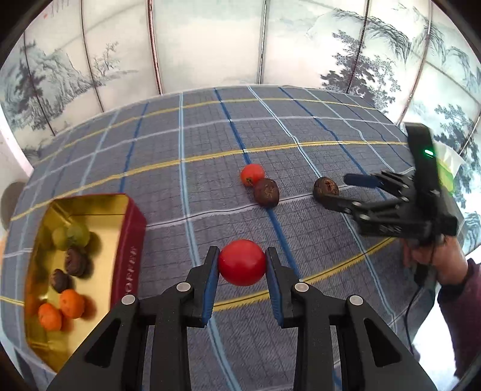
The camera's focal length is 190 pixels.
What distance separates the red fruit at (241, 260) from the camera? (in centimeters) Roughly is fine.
10
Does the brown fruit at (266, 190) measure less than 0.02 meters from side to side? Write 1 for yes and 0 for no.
0
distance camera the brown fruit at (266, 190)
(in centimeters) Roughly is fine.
22
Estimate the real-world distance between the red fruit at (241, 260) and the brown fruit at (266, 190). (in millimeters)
134
